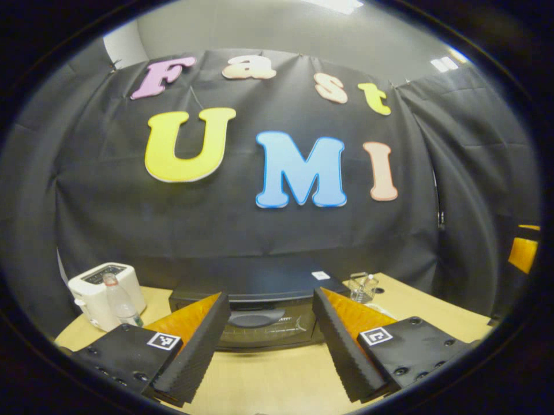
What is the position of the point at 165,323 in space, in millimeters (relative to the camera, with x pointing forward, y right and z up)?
(76, -67, -81)

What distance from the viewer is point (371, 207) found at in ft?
2.409

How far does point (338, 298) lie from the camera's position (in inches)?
4.72

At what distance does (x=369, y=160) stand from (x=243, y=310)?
82.2cm

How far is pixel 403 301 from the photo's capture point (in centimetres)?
46.6

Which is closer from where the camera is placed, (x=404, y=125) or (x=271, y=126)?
(x=271, y=126)

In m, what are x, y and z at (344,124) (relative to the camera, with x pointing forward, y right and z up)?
(0.748, 0.321, 0.440)

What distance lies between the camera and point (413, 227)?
794 millimetres

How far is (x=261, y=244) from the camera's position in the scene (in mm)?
632

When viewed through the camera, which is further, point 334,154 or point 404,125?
point 404,125

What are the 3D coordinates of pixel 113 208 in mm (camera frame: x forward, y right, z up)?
(492, -608, -3)

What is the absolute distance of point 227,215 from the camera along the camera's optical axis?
0.612m

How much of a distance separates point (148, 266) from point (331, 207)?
0.750m

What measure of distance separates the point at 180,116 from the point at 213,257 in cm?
63.6

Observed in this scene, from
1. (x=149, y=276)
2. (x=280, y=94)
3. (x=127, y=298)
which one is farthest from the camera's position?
(x=280, y=94)

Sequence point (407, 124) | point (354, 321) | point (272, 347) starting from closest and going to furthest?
point (354, 321)
point (272, 347)
point (407, 124)

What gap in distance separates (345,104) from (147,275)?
126.9cm

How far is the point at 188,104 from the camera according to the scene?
59.8cm

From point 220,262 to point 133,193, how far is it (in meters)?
0.437

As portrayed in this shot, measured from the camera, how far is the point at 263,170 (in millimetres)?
648

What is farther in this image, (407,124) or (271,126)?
(407,124)

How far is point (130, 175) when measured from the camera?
516mm

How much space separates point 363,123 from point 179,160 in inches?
34.36
